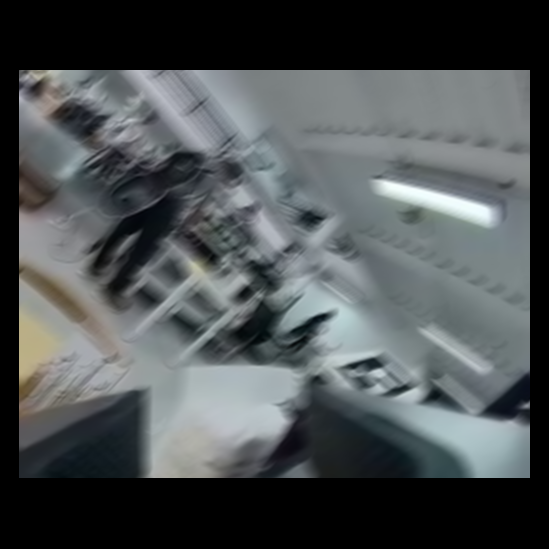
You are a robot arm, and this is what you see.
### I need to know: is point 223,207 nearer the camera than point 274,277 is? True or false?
true

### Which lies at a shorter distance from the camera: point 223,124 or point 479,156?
point 479,156

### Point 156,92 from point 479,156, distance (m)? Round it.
4.3

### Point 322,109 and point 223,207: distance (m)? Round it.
1.6

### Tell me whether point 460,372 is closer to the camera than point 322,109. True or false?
false

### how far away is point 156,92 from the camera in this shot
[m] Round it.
3.7

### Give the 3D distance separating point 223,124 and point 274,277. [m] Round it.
2.7

